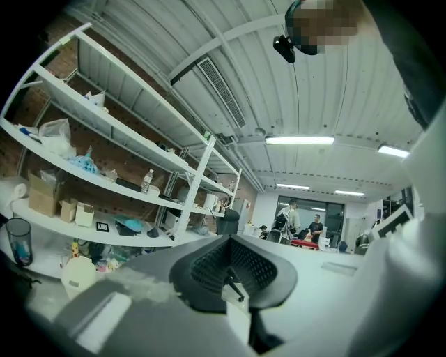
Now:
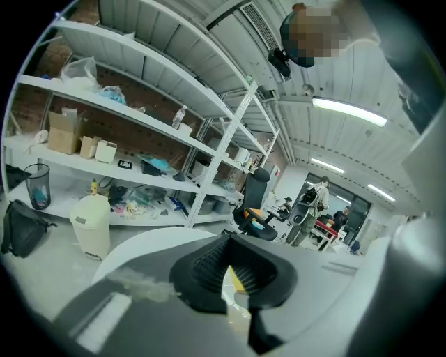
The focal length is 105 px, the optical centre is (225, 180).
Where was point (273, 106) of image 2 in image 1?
[233, 148]
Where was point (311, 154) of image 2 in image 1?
[276, 180]
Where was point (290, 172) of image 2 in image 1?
[261, 199]
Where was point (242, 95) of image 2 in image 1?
[203, 149]
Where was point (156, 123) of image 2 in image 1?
[127, 191]
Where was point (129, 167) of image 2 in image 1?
[107, 230]
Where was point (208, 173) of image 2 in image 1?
[180, 227]
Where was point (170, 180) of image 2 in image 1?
[145, 238]
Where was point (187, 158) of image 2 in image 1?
[159, 212]
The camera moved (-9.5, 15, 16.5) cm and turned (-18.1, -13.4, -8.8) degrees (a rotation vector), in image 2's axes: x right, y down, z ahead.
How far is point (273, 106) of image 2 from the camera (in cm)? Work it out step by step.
Same point in image 1: (233, 148)
Lens distortion: too large to triangulate
Estimated depth ≈ 176.6 cm
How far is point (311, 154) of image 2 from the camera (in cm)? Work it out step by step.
Same point in image 1: (276, 180)
Lens distortion: too large to triangulate
Estimated depth ≈ 311.7 cm
